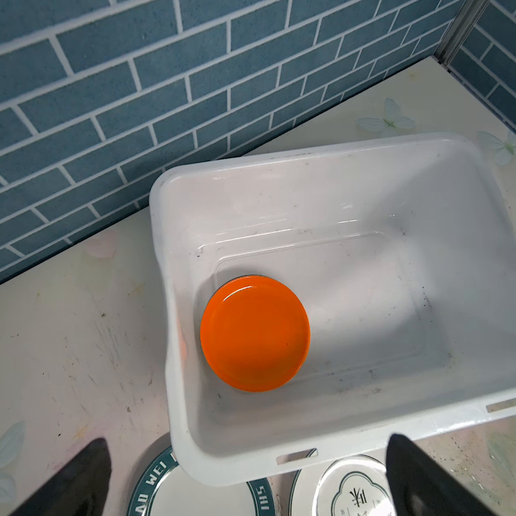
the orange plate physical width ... 15.1 centimetres.
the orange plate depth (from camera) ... 41.3 centimetres.
